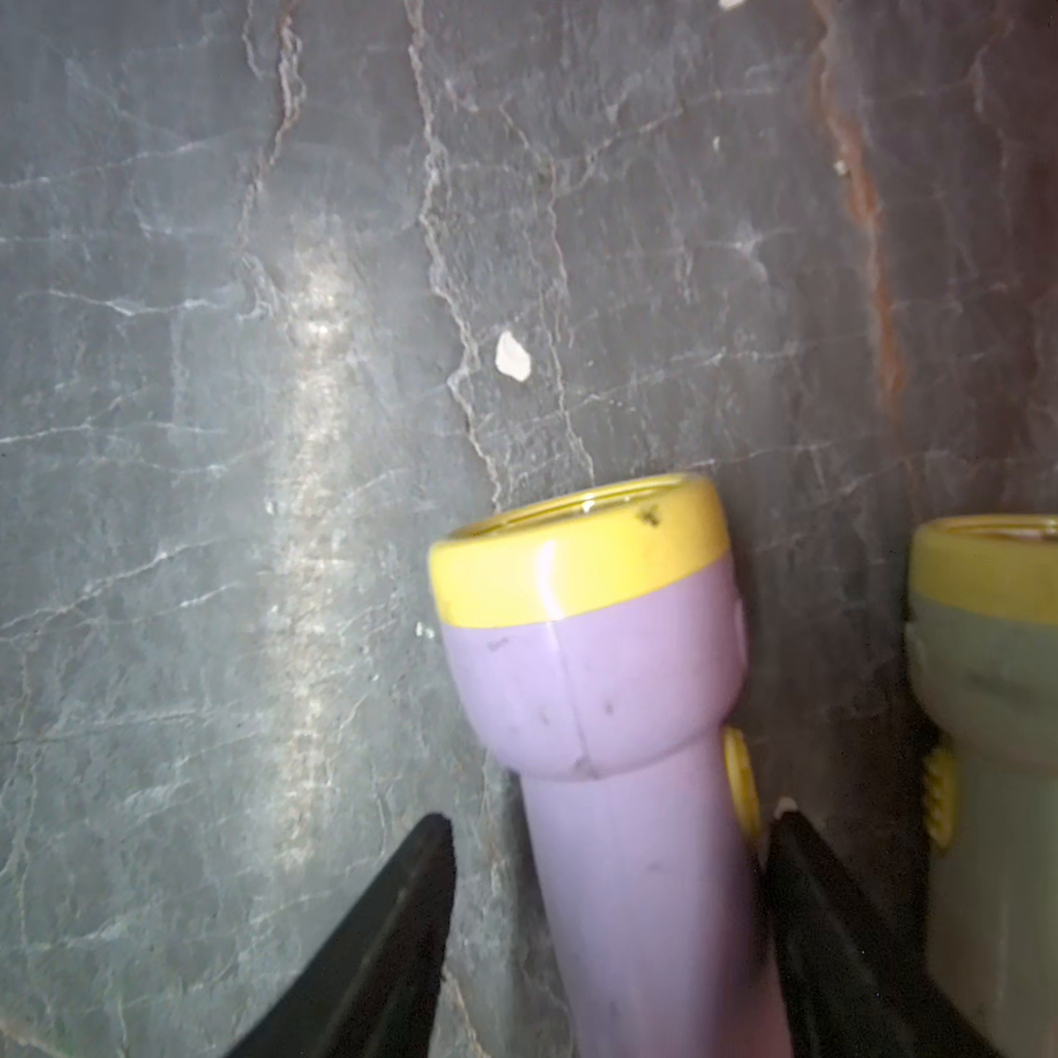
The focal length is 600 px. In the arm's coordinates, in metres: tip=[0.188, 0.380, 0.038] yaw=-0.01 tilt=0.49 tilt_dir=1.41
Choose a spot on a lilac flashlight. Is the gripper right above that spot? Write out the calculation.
Lilac flashlight: pixel (589, 695)
Spot straight below the gripper: (604, 857)
Offset right in the picture: about -0.004 m
Offset up in the picture: about 0.029 m
Picture right, in the arm's axes = (cos(yaw), sin(yaw)) = (cos(-0.01), sin(-0.01)) = (1.000, -0.010)
Picture up, in the arm's axes = (-sin(yaw), cos(yaw)) = (0.010, 1.000)
Move = offset right * picture right + offset up * picture up = -0.004 * (1.000, -0.010) + 0.029 * (0.010, 1.000) = (-0.004, 0.029) m
New position = tip + move = (0.188, 0.380) + (-0.004, 0.029) = (0.184, 0.409) m
Length of the move = sqrt((-0.004)^2 + 0.029^2) = 0.029 m
Lined up (within 0.02 m)? 0.029 >= 0.02, so no
